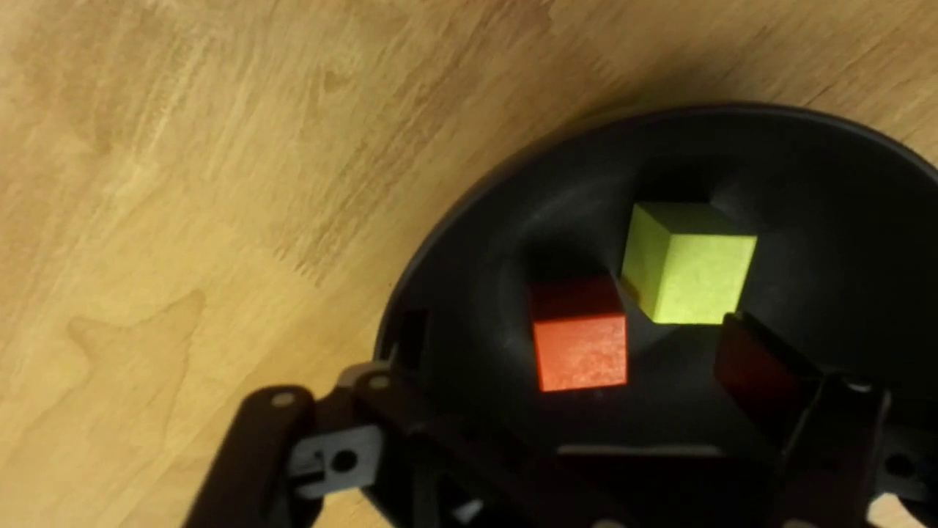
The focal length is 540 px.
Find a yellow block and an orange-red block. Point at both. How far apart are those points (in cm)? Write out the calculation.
Yellow block: pixel (704, 281), depth ≈ 17.7 cm
Orange-red block: pixel (582, 354), depth ≈ 18.7 cm
Offset across the image ≈ 4.6 cm
Depth offset = 18.7 - 17.7 = 1.0 cm
Straight-line distance = sqrt(offset across the image^2 + depth offset^2) = sqrt(4.6^2 + 1.0^2) = 4.7 cm
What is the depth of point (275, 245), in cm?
20.7
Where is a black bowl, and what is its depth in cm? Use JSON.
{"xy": [843, 186], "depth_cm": 16.6}
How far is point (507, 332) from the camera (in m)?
0.215
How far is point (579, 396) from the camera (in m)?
0.228
